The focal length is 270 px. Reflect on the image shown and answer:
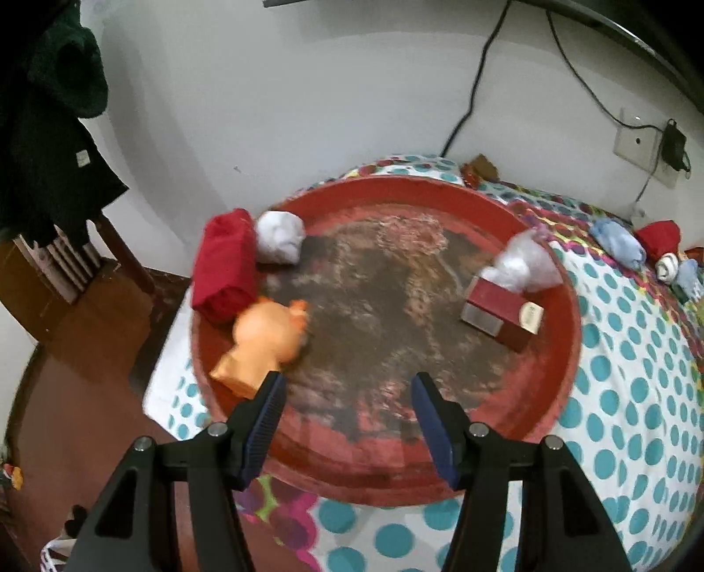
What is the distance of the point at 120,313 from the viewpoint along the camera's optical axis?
125.9 cm

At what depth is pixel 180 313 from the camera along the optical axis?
46.5 cm

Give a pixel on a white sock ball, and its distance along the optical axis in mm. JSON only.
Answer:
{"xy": [279, 237], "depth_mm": 246}

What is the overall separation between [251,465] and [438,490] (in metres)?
0.09

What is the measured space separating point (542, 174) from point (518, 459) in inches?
17.57

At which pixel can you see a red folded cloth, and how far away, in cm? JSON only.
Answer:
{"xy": [225, 264], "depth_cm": 18.3}

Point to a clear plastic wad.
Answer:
[526, 261]

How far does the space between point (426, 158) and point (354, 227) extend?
187mm

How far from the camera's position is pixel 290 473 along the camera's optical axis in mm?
120

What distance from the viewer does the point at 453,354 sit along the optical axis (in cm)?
19.2

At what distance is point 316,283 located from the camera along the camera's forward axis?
25.7 cm

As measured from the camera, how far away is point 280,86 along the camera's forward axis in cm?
35.2

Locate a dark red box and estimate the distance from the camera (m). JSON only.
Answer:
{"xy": [506, 314], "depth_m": 0.174}

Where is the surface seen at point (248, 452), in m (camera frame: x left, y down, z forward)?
(0.030, 0.045, 0.069)

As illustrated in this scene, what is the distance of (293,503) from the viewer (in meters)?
0.14

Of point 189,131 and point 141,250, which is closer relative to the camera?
point 189,131

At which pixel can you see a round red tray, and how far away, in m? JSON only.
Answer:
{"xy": [435, 482], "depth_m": 0.109}

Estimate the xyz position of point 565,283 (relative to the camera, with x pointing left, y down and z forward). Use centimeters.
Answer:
(-18.2, -1.7, 17.2)

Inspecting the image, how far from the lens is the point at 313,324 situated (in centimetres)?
22.7

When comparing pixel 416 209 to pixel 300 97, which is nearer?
pixel 416 209

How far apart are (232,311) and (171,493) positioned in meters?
0.15

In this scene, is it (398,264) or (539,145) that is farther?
(539,145)
